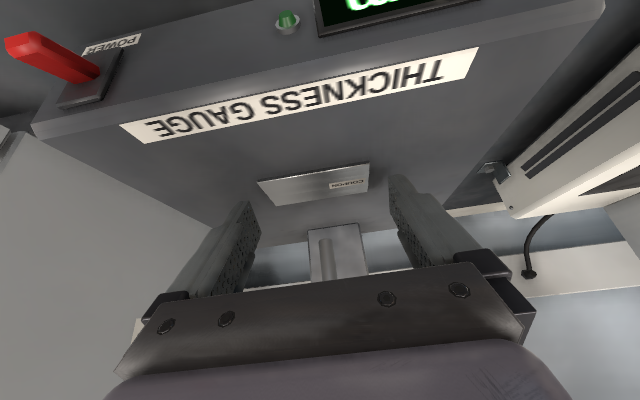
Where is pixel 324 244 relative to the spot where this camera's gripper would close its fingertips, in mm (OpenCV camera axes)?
(3, 25, -5)

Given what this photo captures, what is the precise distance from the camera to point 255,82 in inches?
3.56

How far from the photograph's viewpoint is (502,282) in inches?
2.60

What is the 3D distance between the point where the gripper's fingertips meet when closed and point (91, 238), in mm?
191

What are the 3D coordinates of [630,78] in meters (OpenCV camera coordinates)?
(0.228, -0.089, 0.165)

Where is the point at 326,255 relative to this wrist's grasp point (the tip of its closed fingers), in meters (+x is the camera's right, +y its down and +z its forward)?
(0.004, 0.032, -0.009)

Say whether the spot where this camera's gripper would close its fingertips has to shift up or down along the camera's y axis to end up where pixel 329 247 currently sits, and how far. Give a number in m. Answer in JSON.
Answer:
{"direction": "down", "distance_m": 0.027}

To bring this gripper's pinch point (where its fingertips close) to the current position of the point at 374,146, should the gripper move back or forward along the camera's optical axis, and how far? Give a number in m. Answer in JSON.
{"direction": "back", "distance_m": 0.022}

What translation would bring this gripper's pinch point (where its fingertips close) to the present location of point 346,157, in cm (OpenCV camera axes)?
(1.6, -3.0, -1.5)

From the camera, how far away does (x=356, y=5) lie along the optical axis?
93 mm

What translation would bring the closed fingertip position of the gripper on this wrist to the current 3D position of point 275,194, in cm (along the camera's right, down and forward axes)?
(-3.3, -0.8, 1.2)

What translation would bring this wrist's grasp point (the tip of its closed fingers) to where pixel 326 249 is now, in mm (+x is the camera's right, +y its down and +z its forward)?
(4, 28, -7)

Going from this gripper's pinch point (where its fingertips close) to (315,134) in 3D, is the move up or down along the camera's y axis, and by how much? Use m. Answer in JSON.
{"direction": "up", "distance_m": 0.038}

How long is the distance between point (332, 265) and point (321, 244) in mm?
15

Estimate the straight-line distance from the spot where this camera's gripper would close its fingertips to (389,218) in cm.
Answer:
12.5

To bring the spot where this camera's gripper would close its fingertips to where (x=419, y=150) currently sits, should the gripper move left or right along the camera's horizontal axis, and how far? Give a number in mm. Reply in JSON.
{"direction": "right", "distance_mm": 61}

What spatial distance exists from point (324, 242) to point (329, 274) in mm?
20

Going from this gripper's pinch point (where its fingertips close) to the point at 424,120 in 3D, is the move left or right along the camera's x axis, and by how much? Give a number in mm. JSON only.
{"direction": "right", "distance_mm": 54}

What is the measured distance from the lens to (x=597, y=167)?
198mm
